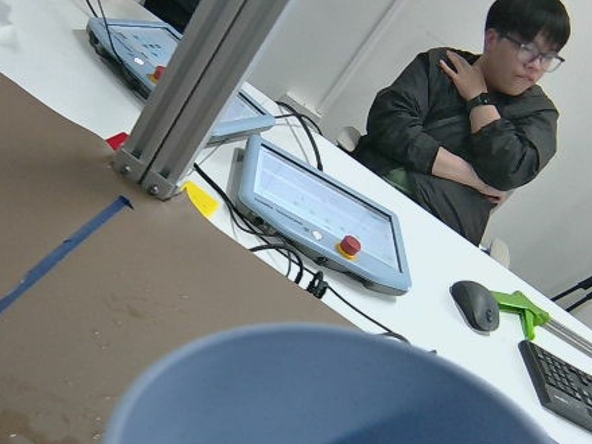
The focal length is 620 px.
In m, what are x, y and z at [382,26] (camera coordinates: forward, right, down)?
(2.335, 0.311, -0.709)

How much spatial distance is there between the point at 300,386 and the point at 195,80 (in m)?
0.42

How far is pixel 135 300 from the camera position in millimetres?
476

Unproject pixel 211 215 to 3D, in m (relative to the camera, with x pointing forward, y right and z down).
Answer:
(0.745, -0.101, -0.007)

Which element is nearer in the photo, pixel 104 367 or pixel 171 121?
pixel 104 367

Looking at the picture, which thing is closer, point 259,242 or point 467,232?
point 259,242

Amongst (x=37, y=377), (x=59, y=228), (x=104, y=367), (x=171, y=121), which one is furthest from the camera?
(x=171, y=121)

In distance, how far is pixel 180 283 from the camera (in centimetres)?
52.3

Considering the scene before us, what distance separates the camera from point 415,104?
1672 mm

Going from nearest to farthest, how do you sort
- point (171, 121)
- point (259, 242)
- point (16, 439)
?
point (16, 439) < point (171, 121) < point (259, 242)

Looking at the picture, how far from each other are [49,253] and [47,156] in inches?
4.89

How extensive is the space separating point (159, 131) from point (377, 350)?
44.8cm

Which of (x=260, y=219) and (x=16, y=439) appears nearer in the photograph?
(x=16, y=439)

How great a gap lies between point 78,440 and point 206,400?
26.7cm

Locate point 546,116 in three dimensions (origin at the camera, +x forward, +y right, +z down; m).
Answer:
(1.702, 0.652, -0.274)

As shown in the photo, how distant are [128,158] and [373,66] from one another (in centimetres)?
197.4

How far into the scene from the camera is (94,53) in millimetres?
971

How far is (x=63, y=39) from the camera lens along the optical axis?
946 mm

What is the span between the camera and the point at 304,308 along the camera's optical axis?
60.4 cm

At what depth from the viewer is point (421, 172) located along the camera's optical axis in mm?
1634

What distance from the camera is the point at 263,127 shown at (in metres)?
1.05

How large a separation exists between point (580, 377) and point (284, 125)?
668 mm

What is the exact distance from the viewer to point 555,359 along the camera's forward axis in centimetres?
106.1
